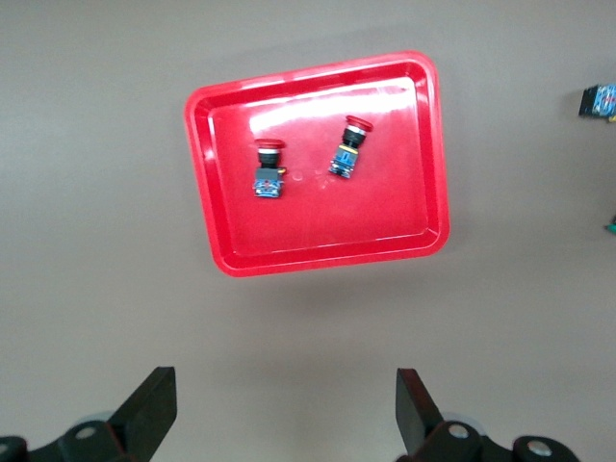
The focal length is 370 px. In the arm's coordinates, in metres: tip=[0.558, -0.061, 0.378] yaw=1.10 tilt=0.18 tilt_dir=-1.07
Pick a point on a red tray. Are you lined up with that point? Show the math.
Red tray: pixel (318, 260)
Where the gripper would land: (330, 216)
Error right in the image ≈ -0.017 m
Error up in the image ≈ -0.057 m
Image right, in the arm's axes = (cos(yaw), sin(yaw)) = (cos(1.10), sin(1.10)) = (0.454, 0.891)
Image up, in the arm's axes = (-sin(yaw), cos(yaw)) = (-0.891, 0.454)
Move = error right · image right + error up · image up = -0.017 · (0.454, 0.891) + (-0.057) · (-0.891, 0.454) = (0.043, -0.041) m
New position = tip + move = (0.558, -0.061) + (0.043, -0.041) = (0.601, -0.102) m
Distance to move = √(0.043² + (-0.041)²) = 0.059 m
Lined up (within 0.02 m)? 0.059 ≥ 0.02, so no
